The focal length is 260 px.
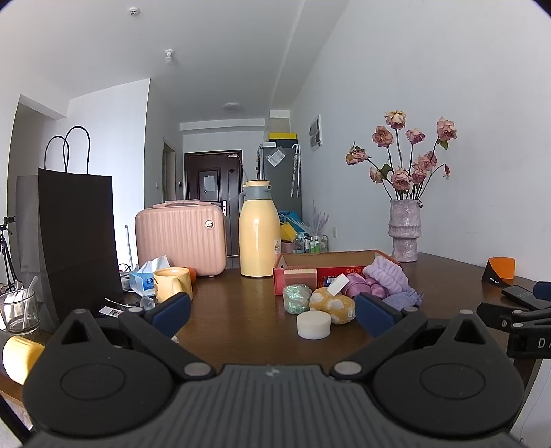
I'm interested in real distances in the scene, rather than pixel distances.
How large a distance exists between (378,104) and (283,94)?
2425mm

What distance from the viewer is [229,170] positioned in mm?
5055

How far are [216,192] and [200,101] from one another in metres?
1.936

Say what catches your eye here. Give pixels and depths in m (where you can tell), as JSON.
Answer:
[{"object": "white round sponge", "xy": [314, 325], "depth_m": 0.406}, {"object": "yellow flask", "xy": [258, 230], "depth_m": 0.819}, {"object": "green mesh ball", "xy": [296, 297]}, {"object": "red cardboard box", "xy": [330, 266]}, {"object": "yellow spotted plush", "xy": [330, 304], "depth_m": 0.457}]

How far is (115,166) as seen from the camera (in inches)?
104.84

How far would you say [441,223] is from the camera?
94.6cm

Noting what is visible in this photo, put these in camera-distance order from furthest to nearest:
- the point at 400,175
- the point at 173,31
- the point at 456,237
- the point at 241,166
the point at 241,166 → the point at 173,31 → the point at 456,237 → the point at 400,175

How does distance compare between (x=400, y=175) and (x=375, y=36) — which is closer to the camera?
(x=400, y=175)

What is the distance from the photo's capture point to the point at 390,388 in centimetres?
4.7

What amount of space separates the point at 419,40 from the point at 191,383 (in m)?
1.404

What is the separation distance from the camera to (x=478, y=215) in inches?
28.48

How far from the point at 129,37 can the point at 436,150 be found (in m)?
2.735

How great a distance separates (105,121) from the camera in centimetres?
258.9

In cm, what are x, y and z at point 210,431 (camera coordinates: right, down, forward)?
(-1.2, 3.8, 3.6)

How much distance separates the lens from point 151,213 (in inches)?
30.07

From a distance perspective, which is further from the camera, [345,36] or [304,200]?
[304,200]

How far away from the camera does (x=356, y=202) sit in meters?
1.829

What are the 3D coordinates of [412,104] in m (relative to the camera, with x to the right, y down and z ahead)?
(0.682, -0.615, 1.030)
